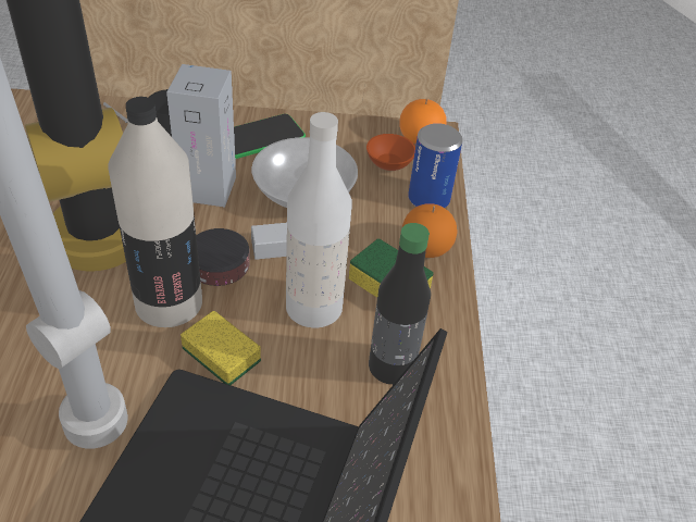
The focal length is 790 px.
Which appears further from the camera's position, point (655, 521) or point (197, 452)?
point (655, 521)

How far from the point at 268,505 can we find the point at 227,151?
52.8 centimetres

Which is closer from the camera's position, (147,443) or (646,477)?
(147,443)

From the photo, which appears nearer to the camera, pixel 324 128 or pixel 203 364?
pixel 324 128

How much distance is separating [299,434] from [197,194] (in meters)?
0.435

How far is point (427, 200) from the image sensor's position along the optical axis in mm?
1186

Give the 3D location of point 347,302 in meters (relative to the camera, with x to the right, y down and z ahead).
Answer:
(-0.001, 0.057, 1.063)

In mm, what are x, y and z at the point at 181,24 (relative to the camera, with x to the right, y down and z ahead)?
(-342, -485, 1613)

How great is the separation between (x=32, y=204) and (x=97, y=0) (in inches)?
41.75

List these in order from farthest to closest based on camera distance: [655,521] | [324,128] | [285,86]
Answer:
[655,521] → [285,86] → [324,128]

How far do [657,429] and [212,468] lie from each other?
1570 millimetres

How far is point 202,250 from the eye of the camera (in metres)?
1.065

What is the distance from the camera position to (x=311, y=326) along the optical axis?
1027 mm

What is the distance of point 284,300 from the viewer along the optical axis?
1058mm

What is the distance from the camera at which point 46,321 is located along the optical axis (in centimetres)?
75.2

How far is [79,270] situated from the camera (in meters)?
1.067

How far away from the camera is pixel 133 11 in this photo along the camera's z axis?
1.596 meters

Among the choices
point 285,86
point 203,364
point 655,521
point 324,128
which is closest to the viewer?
point 324,128

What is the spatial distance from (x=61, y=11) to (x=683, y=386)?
1.921 meters

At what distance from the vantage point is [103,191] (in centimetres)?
102.1

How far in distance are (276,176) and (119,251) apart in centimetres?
28.3

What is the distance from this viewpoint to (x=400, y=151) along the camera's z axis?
50.81 inches

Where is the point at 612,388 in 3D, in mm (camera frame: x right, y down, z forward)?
(728, 352, 2163)
